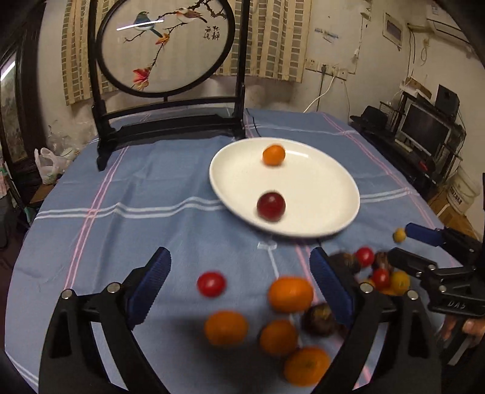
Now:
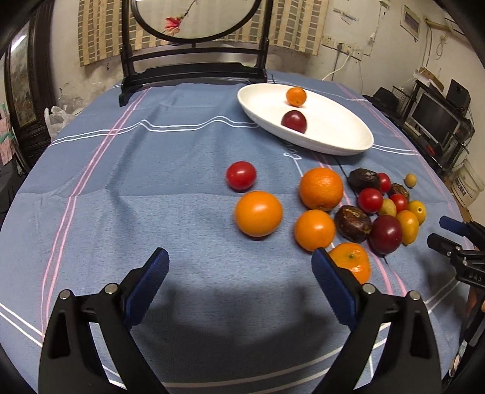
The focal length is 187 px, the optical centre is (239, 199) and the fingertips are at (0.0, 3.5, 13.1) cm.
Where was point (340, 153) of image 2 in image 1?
[321, 234]
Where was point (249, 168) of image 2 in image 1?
[218, 277]
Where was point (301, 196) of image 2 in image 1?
[270, 301]
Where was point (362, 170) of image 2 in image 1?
[340, 258]
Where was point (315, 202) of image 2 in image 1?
[282, 310]
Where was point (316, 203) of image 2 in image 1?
[283, 311]
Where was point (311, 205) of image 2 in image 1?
[279, 311]
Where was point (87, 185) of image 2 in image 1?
[76, 279]
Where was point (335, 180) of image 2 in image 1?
[303, 288]
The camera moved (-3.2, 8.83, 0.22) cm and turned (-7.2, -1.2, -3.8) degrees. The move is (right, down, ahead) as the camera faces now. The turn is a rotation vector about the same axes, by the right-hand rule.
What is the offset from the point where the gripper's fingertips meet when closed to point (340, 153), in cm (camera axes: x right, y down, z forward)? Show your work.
Match in image 1: (321, 234)
Lens distortion: too large to triangulate
Depth ~ 22.0 cm
Right of the camera ~ 13.6 cm
Down from the camera ~ -6.2 cm
Offset = (right, down, depth) - fingertips = (13.6, -6.2, 22.0) - (0.0, 3.5, 13.1) = (13.6, -9.7, 8.9) cm
Would closing now pinch that exact spot? no
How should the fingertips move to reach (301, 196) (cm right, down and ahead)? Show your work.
Match in image 1: (270, 301)
Lens distortion: too large to triangulate
Depth ~ 17.4 cm
Right of the camera ~ 6.0 cm
Down from the camera ~ -0.3 cm
Offset = (right, down, depth) - fingertips = (6.0, -0.3, 17.4) - (0.0, 3.5, 13.1) = (6.0, -3.8, 4.3) cm
Would closing now pinch that exact spot? no
